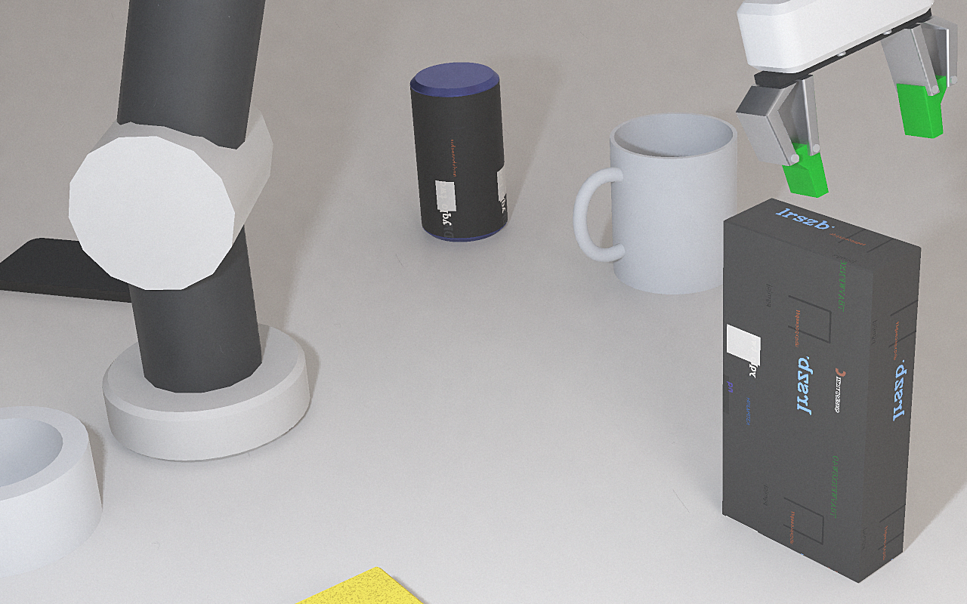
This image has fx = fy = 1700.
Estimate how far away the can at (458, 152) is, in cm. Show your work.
Physical size ≈ 13.2 cm
Opposite edges: (453, 63), (464, 241)
Size in the image = √((464 − 453)² + (241 − 63)²) = 178 px
Depth = focal length × physical size / size in the image = 1700 × 13.2 / 178 = 126.1 cm
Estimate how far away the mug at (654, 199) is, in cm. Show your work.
Physical size ≈ 13.2 cm
Opposite edges: (652, 292), (657, 113)
Size in the image = √((657 − 652)² + (292 − 113)²) = 179 px
Depth = focal length × physical size / size in the image = 1700 × 13.2 / 179 = 125.4 cm
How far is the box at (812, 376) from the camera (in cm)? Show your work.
Physical size ≈ 18.3 cm
Opposite edges: (802, 554), (823, 215)
Size in the image = √((823 − 802)² + (554 − 215)²) = 340 px
Depth = focal length × physical size / size in the image = 1700 × 18.3 / 340 = 91.5 cm
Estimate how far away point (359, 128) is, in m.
1.505
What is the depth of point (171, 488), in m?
0.993
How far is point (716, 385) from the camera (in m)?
1.062
